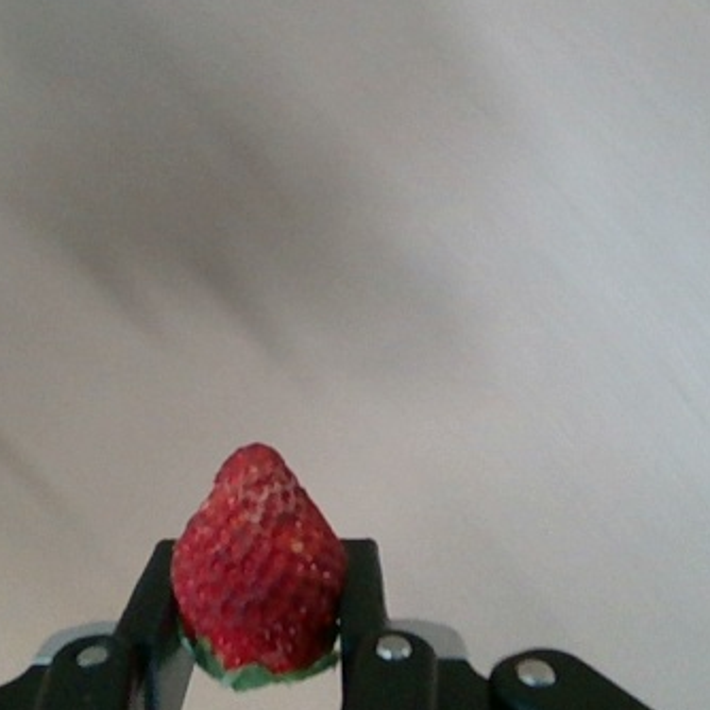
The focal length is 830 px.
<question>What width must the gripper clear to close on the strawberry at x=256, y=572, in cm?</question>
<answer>3.0 centimeters wide.</answer>
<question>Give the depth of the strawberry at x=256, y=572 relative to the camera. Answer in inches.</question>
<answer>Its depth is about 5.4 inches.</answer>
